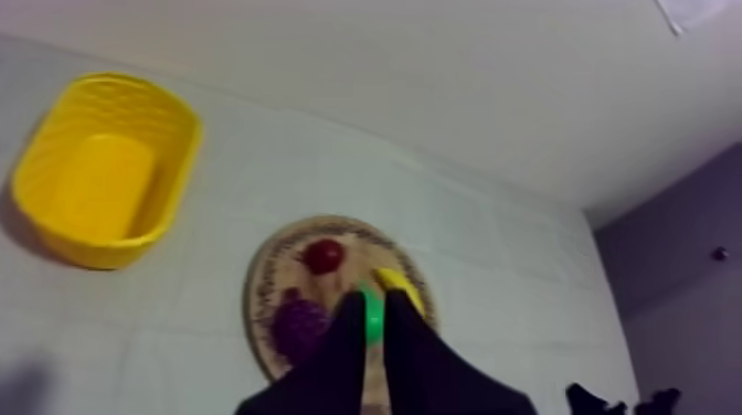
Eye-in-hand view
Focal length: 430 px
need width of the small red fruit located at (x=322, y=257)
Reply in plain English.
=> roughly 0.063 m
